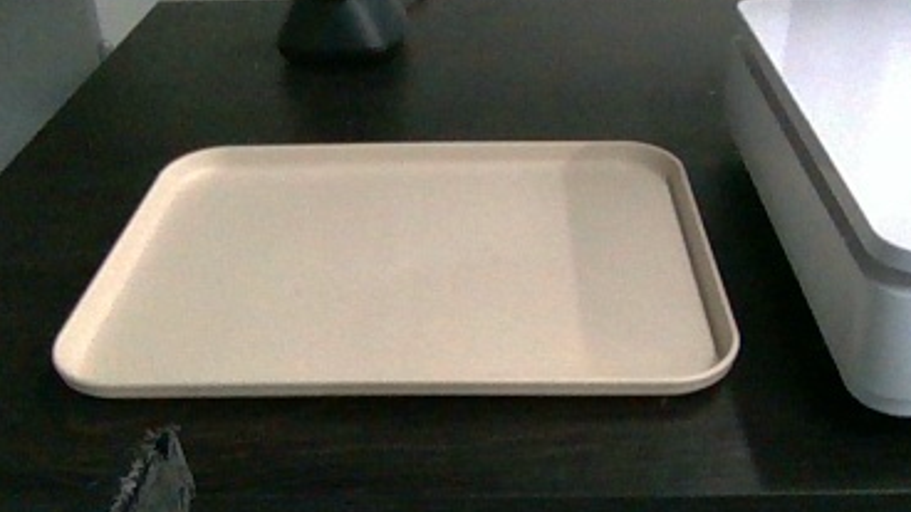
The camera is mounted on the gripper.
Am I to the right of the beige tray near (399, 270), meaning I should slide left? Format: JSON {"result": true}
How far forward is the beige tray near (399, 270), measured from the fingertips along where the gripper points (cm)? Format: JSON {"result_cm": 34}
